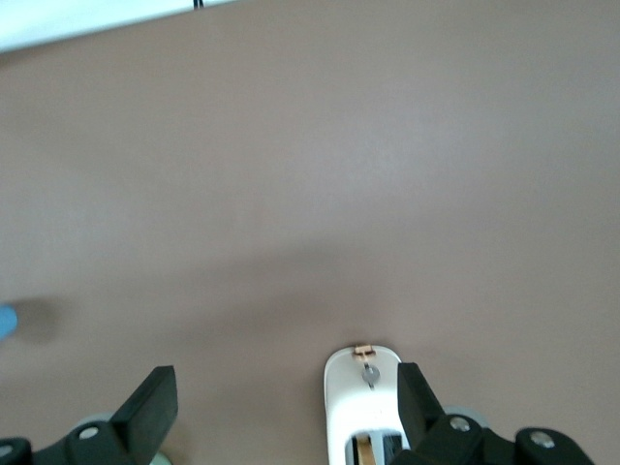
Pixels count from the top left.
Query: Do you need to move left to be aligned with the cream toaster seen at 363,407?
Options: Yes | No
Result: No
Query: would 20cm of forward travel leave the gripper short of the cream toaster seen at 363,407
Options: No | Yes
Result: Yes
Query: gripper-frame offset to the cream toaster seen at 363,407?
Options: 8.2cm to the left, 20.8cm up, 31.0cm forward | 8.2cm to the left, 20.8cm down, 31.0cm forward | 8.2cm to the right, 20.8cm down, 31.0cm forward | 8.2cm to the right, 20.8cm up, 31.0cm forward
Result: 8.2cm to the right, 20.8cm down, 31.0cm forward
